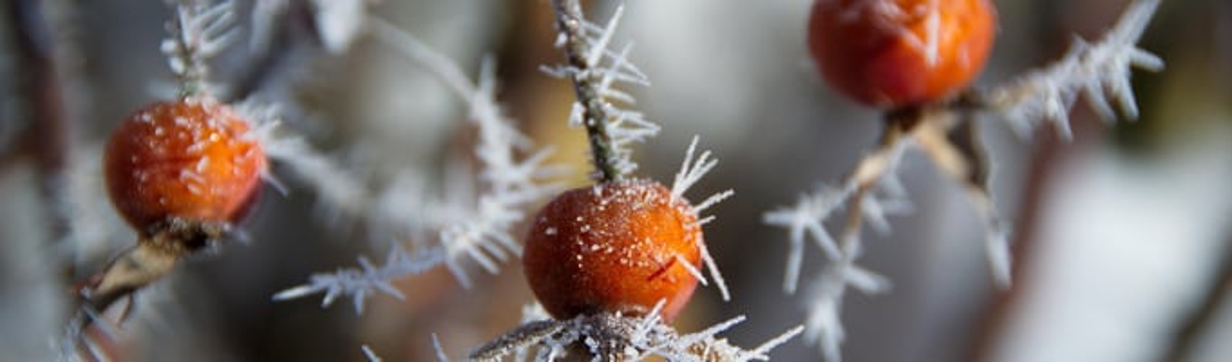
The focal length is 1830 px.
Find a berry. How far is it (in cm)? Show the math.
Location: (614, 250)
Edge pixels: (523, 261), (701, 241)
Size in the image = √((701 - 523)² + (261 - 241)²) = 179 px
Physical size ≈ 1.2 cm
Depth = focal length × physical size / size in the image = 1830 × 1.2 / 179 = 12.3 cm
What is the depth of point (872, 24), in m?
0.141
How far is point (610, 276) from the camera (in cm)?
12.2
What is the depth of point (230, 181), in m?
0.134
